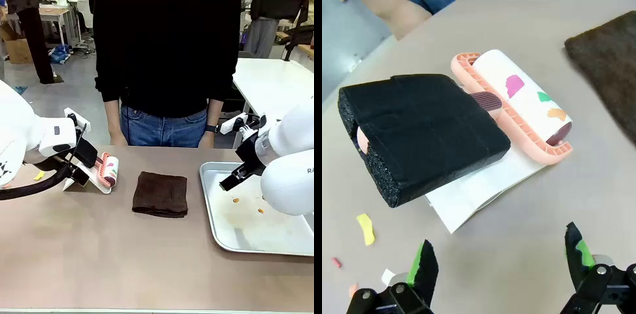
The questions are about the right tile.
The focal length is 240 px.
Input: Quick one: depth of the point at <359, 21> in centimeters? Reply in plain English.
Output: 115.4 cm from the camera.
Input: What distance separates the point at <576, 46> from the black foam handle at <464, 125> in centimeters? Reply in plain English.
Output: About 19.4 cm, straight-line.
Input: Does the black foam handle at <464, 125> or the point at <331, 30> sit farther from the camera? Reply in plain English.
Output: The point at <331, 30> sits farther back.
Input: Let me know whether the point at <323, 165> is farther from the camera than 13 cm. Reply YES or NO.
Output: YES
